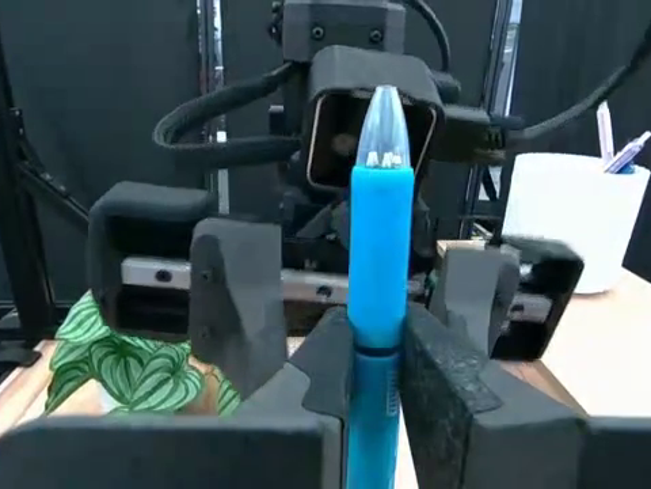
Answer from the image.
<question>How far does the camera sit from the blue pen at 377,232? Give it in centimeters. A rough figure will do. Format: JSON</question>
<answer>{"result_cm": 9}</answer>
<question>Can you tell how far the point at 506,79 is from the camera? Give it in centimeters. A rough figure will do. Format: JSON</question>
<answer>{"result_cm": 132}</answer>
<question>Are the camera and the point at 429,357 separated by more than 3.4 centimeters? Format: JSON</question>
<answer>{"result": true}</answer>
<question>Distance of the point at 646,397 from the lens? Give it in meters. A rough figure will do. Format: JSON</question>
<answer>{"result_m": 0.29}</answer>
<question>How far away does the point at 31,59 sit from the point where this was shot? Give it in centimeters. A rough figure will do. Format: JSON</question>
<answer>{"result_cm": 124}</answer>
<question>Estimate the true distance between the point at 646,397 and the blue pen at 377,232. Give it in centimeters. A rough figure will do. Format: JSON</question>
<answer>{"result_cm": 31}</answer>
